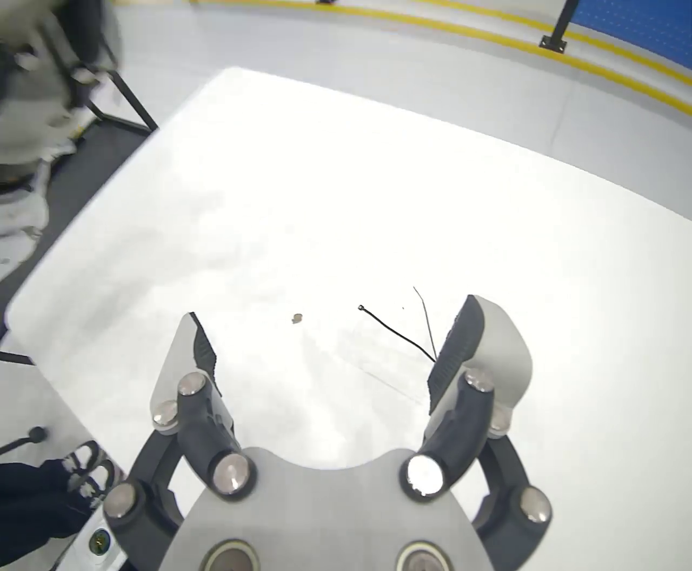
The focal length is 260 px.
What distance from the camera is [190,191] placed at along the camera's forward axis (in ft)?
1.29

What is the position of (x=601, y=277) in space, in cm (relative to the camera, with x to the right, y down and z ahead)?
(30.3, -1.3, 27.4)

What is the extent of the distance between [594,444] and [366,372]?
0.22 m

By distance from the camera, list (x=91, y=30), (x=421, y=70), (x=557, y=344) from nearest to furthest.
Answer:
(x=91, y=30), (x=557, y=344), (x=421, y=70)

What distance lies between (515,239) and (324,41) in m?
2.07

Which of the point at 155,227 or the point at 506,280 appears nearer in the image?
the point at 506,280

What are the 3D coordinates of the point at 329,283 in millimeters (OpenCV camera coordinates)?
(-5, -3, 311)

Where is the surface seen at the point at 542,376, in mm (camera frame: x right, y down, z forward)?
(207, 87, 248)

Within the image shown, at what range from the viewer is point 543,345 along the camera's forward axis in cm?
25.8

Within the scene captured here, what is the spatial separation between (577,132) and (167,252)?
1804 mm

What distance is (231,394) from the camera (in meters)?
0.28

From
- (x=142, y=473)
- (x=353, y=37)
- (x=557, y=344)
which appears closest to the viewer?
(x=142, y=473)

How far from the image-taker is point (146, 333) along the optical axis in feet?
1.04

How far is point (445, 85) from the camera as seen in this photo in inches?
53.91

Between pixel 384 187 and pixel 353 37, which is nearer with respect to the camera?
pixel 384 187

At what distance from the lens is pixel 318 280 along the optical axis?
314 millimetres

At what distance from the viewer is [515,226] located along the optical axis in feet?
1.01

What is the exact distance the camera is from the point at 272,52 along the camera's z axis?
5.396 feet

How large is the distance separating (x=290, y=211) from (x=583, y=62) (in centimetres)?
208.3

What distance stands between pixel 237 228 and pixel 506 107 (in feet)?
5.33

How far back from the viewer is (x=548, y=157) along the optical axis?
336 millimetres

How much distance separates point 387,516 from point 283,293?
0.898 feet

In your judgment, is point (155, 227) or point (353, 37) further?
point (353, 37)
